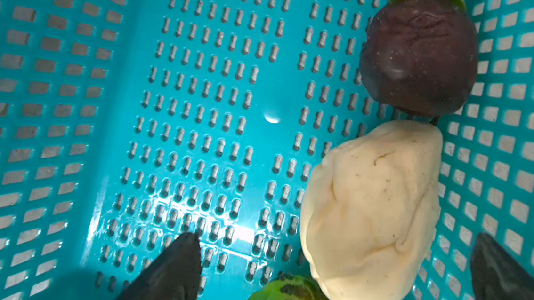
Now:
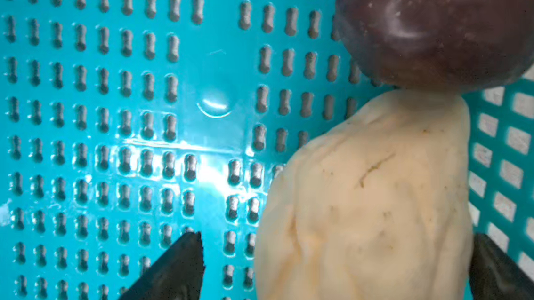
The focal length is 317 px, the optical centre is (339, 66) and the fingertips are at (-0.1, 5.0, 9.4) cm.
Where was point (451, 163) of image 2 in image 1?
[427, 161]
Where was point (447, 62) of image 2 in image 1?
[415, 86]
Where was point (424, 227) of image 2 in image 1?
[409, 191]
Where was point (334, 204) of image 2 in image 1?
[358, 172]
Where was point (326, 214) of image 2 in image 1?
[352, 178]
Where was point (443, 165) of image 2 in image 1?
[422, 161]
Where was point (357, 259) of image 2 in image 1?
[370, 202]
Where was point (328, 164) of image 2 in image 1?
[355, 152]
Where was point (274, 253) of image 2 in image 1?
[319, 198]
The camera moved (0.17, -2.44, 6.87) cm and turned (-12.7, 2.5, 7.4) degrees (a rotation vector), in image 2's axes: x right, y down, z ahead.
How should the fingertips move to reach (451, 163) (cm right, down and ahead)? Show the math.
In image 1: (427, 161)
Lens distortion: small
Without the rotation = (427, 161) rotated by (12.7, -2.5, -7.4) degrees = (416, 77)
Shift in y = 77 - 163 = -86 px
Pixels from centre = 77 - 66 = 11 px
Depth = (focal length × move down - pixels from centre × move ahead) / shift = (317 × (-2.44) - 11 × 6.87) / (-86) = (-773.48 - 75.57) / (-86) = -849.05 / (-86) = 9.9 cm
Right of the camera ≈ 3.5 cm
Down from the camera ≈ 2.8 cm
From the fingertips = (right, down, depth) - fingertips = (3.5, 2.8, 9.9) - (-0.1, 5.0, 9.4) = (3.6, -2.2, 0.5) cm
Between the fingers? no
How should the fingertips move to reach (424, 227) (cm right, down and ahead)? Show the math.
In image 1: (409, 191)
Lens distortion: small
Without the rotation = (409, 191) rotated by (12.7, -2.5, -7.4) degrees = (401, 106)
Shift in y = 106 - 227 = -121 px
Pixels from centre = 106 - 66 = 40 px
Depth = (focal length × move down - pixels from centre × move ahead) / shift = (317 × (-2.44) - 40 × 6.87) / (-121) = (-773.48 - 274.8) / (-121) = -1048.28 / (-121) = 8.7 cm
Right of the camera ≈ 2.3 cm
Down from the camera ≈ 4.1 cm
From the fingertips = (right, down, depth) - fingertips = (2.3, 4.1, 8.7) - (-0.1, 5.0, 9.4) = (2.4, -0.9, -0.7) cm
Between the fingers? maybe
